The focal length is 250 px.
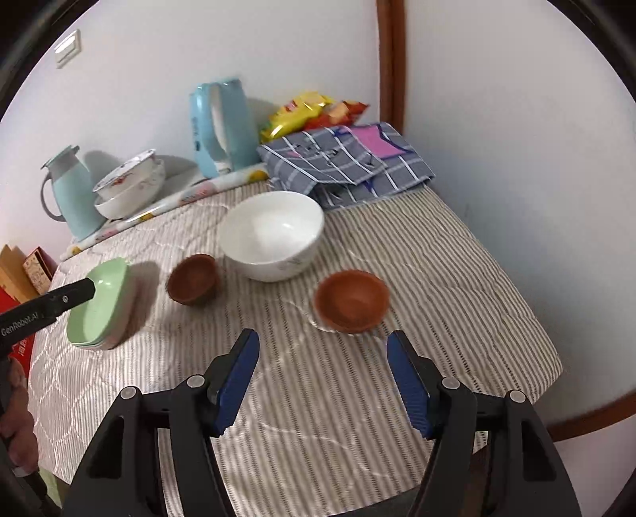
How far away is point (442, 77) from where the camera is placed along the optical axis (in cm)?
35.0

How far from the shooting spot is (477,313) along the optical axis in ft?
0.800

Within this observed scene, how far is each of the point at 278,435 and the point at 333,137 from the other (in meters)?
0.445

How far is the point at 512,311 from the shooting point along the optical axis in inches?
9.38

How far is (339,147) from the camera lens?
1.299 ft

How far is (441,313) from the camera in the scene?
0.247 m

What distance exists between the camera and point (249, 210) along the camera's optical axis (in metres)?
0.296

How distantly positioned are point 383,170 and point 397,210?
0.259 feet

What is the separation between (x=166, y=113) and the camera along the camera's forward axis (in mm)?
408

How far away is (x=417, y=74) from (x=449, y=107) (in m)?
0.135

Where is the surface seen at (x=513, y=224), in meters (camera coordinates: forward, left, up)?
(0.342, -0.348, 0.086)

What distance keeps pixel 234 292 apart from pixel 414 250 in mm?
234

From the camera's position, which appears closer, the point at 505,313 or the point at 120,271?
the point at 505,313

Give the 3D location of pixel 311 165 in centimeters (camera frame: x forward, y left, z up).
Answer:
(37.0, 1.9, 17.1)

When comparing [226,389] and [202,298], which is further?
[202,298]

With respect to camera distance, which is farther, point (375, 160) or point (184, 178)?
point (184, 178)

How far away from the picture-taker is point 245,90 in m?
0.443

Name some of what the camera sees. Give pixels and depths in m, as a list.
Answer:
- dark brown bowl (193, 278): 0.279 m
- smaller orange-brown bowl (352, 300): 0.252 m
- large white bowl (272, 235): 0.307 m
- checked grey cloth (346, 163): 0.389 m
